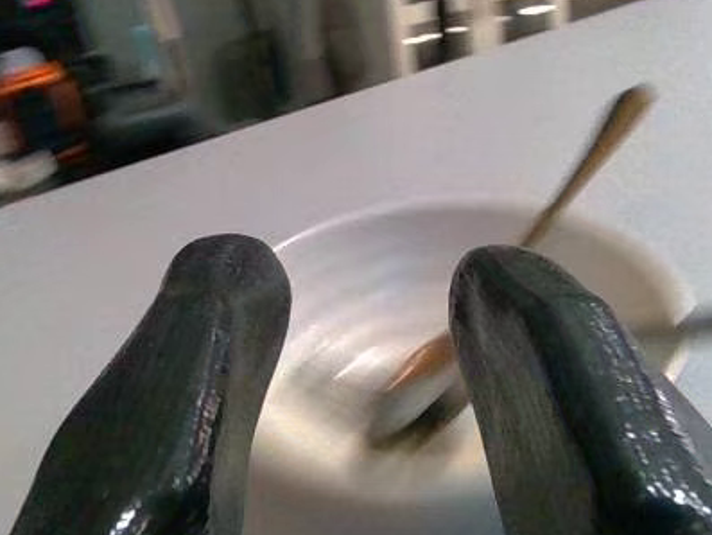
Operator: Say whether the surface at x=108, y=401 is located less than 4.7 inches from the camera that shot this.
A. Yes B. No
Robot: A.
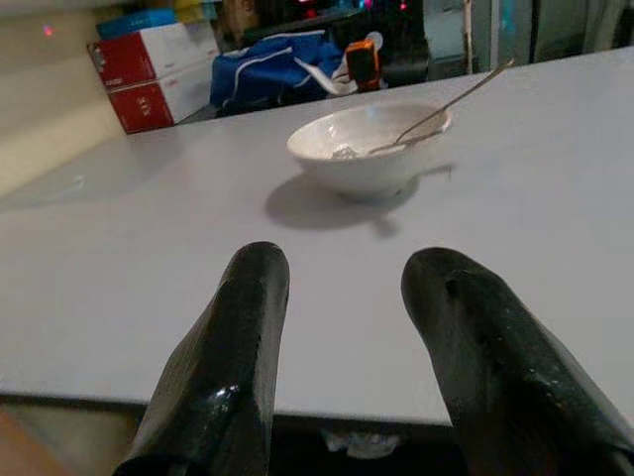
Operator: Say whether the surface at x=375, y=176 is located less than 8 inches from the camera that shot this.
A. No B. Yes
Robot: A.
